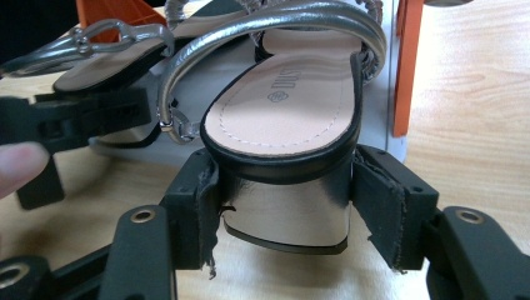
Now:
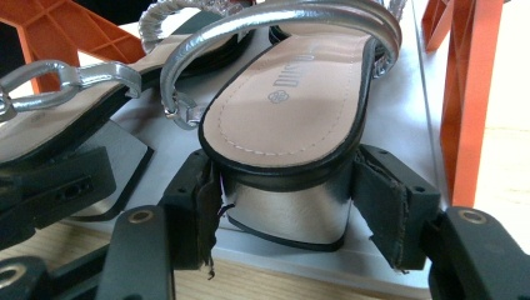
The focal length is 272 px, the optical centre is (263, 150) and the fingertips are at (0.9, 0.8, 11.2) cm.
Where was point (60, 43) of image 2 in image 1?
[106, 14]
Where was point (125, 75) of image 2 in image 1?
[166, 35]
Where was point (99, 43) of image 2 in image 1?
[134, 17]
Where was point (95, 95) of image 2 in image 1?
[140, 51]
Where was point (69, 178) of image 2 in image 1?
[124, 103]
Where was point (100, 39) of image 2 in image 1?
[135, 15]
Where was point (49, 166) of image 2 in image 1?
[113, 92]
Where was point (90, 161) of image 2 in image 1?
[136, 94]
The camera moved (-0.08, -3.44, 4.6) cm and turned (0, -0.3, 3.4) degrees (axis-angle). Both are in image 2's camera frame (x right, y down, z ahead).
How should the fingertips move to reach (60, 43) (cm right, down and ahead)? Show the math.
In image 1: (106, 14)
Lens distortion: small
Corrected for the turn = (106, 14) rotated by (0, 0.3, -3.4) degrees = (100, 24)
Disparity in x = 100 - 60 = 40 px
Pixels from centre = 100 - 263 = -163 px
Depth = (focal length * move right - pixels from centre * move ahead) / disparity = (272 * (-0.08) - (-163) * 4.6) / 40 = (-21.76 - (-749.8)) / 40 = 728.04 / 40 = 18.2 cm
Right of the camera: about -13.7 cm
Down from the camera: about -7.3 cm
From the fingertips = (right, down, depth) - fingertips = (-13.7, -7.3, 18.2) - (0.9, 0.8, 11.2) = (-14.6, -8.1, 7.0) cm
Would closing now pinch that exact spot? no
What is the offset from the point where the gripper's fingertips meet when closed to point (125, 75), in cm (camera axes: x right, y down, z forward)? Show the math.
In image 1: (166, 35)
Lens distortion: small
Corrected for the turn = (166, 35) rotated by (0, 0.3, -3.4) degrees = (161, 41)
Disparity in x = 161 - 125 = 36 px
Pixels from centre = 161 - 263 = -102 px
Depth = (focal length * move right - pixels from centre * move ahead) / disparity = (272 * (-0.08) - (-102) * 4.6) / 36 = (-21.76 - (-469.2)) / 36 = 447.44 / 36 = 12.4 cm
Right of the camera = (x - centre x) * depth / focal length = (125 - 263) * 12.4 / 272 = -6.3 cm
Down from the camera = (y - centre y) * depth / focal length = (75 - 150) * 12.4 / 272 = -3.4 cm
From the fingertips = (right, down, depth) - fingertips = (-6.3, -3.4, 12.4) - (0.9, 0.8, 11.2) = (-7.2, -4.2, 1.2) cm
Would closing now pinch that exact spot? no
